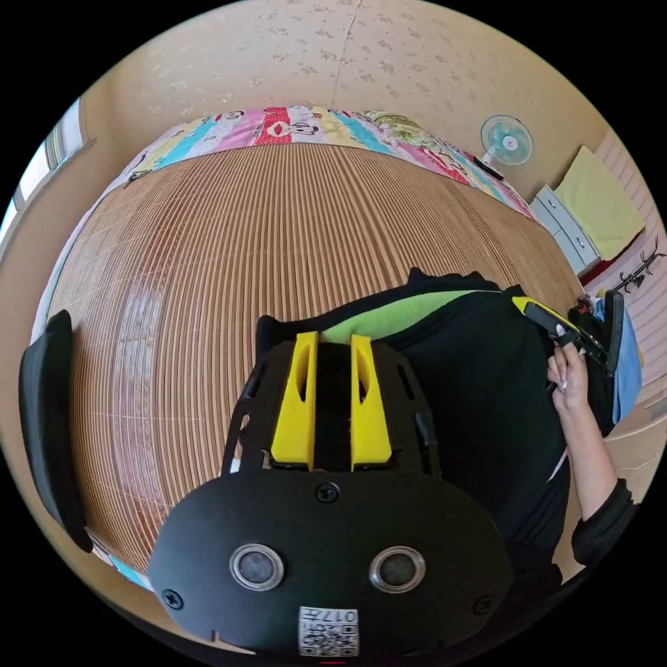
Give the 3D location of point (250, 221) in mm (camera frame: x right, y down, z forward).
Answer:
(-128, -174, 239)

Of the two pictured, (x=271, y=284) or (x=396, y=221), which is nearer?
(x=271, y=284)

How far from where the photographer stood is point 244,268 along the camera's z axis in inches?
8.38

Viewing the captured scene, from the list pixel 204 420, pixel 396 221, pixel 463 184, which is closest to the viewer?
pixel 204 420

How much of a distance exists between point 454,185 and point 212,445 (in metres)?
0.844

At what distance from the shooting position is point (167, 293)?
185 millimetres

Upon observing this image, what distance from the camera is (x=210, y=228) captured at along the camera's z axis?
0.227 m

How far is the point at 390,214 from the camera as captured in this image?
294 millimetres

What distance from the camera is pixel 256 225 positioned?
0.780ft

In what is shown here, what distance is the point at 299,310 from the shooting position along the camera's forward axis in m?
0.205

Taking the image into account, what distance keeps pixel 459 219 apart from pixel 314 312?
0.426 meters

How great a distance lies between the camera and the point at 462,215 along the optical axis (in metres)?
0.363

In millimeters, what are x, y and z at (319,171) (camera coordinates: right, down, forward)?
(-38, -347, 313)

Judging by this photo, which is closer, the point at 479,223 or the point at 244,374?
the point at 244,374

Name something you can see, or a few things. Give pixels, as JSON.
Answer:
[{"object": "black long sleeve", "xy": [479, 389]}]

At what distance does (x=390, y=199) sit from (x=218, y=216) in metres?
0.308

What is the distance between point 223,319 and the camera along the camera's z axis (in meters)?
0.188

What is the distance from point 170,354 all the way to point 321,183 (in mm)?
366
